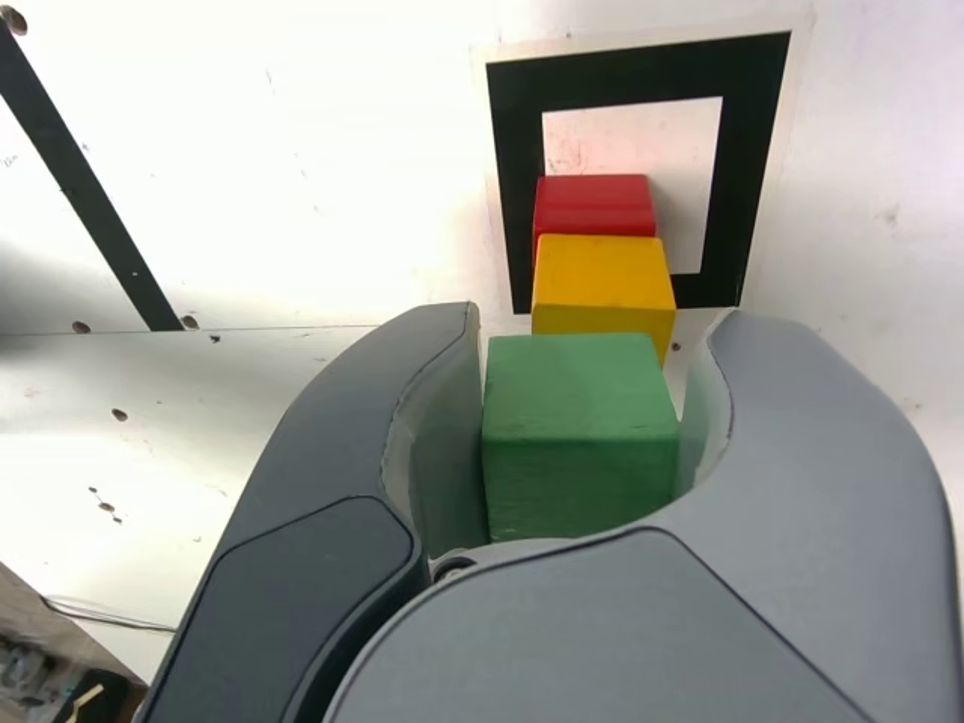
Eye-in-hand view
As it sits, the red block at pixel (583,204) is 4 cm tall.
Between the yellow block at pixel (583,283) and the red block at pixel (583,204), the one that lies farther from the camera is the red block.
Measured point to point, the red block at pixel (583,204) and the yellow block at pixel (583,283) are 5 cm apart.
